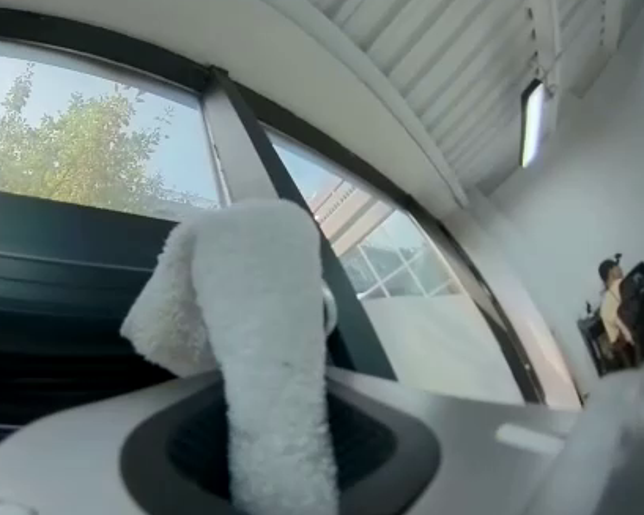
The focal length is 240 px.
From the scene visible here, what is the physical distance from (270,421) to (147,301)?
0.262 feet

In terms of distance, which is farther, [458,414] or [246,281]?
[246,281]

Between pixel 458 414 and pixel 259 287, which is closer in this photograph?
pixel 458 414

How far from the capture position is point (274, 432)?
0.07 m

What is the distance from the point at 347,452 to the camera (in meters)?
0.08

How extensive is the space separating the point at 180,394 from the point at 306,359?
0.05 m

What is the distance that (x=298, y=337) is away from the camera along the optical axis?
86mm

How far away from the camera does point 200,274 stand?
0.09 meters

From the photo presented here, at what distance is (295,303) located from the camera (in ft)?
0.29

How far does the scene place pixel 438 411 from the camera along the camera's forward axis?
65mm

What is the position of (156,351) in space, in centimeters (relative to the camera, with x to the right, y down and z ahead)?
(-8.0, 4.9, 9.6)

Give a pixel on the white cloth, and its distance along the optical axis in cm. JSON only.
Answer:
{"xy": [249, 323], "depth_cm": 8.3}

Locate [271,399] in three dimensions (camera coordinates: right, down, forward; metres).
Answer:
(-0.016, 0.052, 0.078)

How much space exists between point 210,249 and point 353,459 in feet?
0.33

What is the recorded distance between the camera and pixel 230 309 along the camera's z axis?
84 millimetres

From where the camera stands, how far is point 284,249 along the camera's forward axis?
0.09 meters

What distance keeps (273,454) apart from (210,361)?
54 mm
